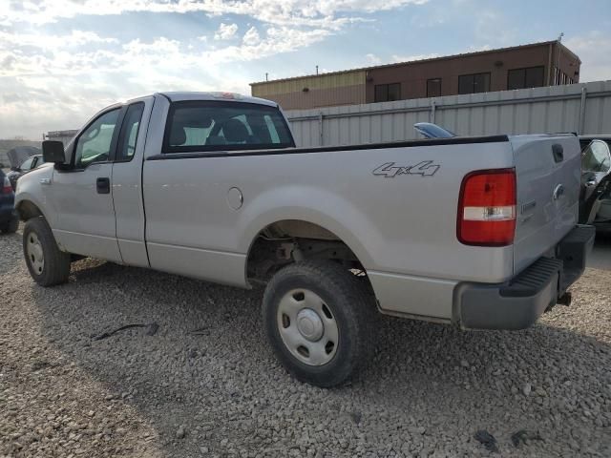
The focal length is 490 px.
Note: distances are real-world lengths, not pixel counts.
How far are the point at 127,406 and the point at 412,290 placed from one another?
1827mm

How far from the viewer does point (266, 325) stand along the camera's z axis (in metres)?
3.24

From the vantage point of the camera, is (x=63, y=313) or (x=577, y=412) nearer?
(x=577, y=412)

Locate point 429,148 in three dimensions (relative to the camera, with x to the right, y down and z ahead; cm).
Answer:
(61, -40, 244)

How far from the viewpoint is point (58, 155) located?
4684 mm

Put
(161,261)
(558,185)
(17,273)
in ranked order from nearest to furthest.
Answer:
(558,185) → (161,261) → (17,273)

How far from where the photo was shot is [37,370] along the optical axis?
3459mm

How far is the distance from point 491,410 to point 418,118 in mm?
10617

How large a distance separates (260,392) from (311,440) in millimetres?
596

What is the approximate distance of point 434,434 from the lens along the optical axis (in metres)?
2.61

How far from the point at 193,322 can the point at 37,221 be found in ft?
7.80

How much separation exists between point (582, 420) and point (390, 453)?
1118 millimetres

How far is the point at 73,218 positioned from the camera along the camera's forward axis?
15.6 ft

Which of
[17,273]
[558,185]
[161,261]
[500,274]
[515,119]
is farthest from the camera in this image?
[515,119]

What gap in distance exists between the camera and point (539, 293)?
242cm

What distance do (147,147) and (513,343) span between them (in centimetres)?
320

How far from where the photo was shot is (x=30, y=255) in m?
5.55

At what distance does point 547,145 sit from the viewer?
9.23 ft

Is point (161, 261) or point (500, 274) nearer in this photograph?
point (500, 274)

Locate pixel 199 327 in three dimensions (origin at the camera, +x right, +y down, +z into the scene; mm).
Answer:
(-898, 833, 4164)

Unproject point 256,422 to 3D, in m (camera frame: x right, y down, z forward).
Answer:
(-0.28, 1.09, 2.77)

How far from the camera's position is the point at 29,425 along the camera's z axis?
2.78 m

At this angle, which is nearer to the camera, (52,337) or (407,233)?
(407,233)
